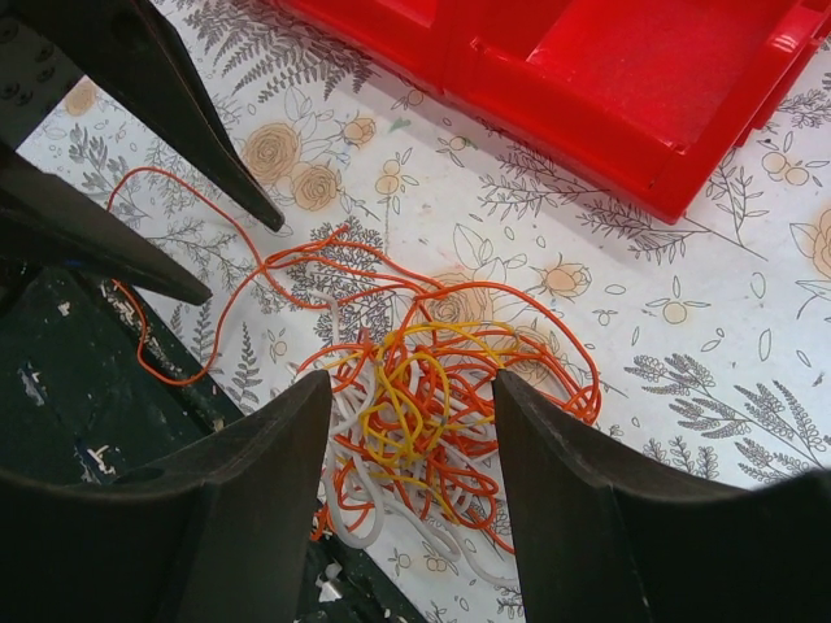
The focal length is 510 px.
the red tray near (636, 91) side relative to gripper (left/right)	right
the red tray near (636, 91) ahead of fingertips along the gripper's pointing direction (metres)	0.15
